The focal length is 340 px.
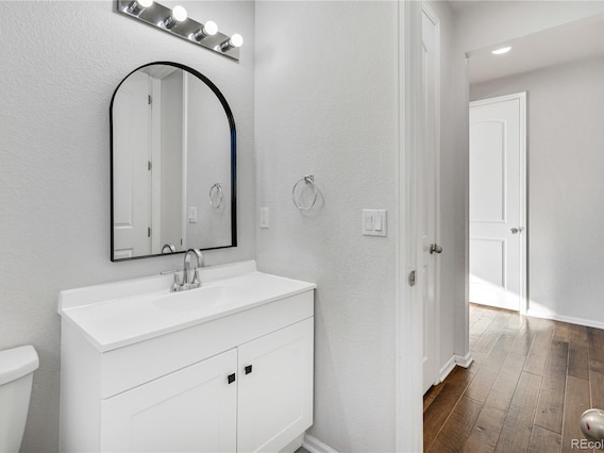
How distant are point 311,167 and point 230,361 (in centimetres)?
92

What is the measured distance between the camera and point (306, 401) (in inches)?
60.8

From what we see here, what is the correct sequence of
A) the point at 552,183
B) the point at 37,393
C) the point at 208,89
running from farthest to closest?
the point at 552,183 > the point at 208,89 > the point at 37,393

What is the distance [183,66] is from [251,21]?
0.55 metres

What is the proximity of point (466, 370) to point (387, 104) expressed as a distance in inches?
78.1

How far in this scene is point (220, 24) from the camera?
5.61 ft

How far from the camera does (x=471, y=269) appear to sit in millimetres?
3819

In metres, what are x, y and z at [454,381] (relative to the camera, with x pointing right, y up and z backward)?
(1.01, -1.02, -2.23)

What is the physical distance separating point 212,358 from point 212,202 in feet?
2.68

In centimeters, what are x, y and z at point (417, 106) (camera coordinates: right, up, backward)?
(46, 47, -133)

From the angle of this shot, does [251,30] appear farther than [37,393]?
Yes

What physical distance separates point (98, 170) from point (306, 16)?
1.18 meters

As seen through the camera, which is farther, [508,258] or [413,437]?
[508,258]

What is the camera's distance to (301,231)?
1.66 metres

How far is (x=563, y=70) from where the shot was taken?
10.4ft

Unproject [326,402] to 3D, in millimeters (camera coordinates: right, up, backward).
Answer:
(116, -818, -1564)

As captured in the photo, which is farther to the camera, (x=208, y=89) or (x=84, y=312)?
(x=208, y=89)

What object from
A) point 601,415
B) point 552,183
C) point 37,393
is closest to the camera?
point 601,415

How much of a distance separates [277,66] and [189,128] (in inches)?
22.0

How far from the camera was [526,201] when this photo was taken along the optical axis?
11.2 feet

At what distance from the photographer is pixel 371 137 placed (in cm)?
140

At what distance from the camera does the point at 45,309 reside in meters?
1.21

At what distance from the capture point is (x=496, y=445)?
64.3 inches
